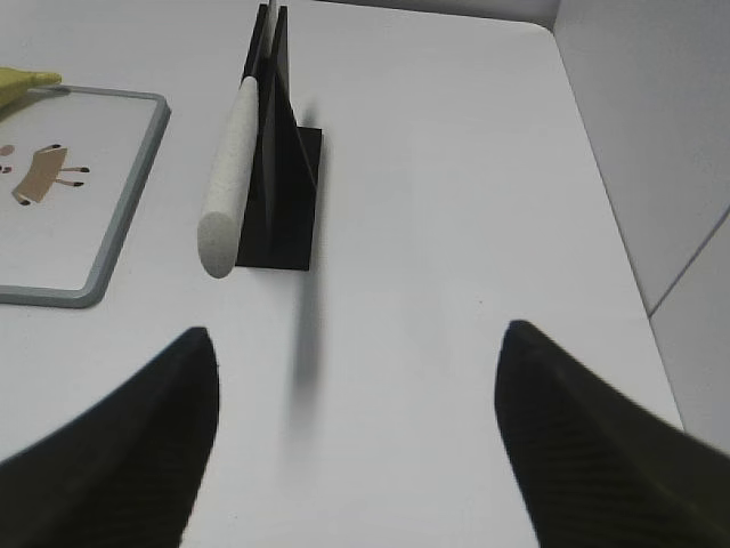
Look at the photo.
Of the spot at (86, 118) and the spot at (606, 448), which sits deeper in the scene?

spot at (86, 118)

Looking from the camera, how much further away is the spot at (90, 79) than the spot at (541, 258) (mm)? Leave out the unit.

75

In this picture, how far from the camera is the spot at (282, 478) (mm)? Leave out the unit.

326

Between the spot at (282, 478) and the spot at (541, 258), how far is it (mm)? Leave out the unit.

254

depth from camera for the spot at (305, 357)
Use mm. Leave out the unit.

373

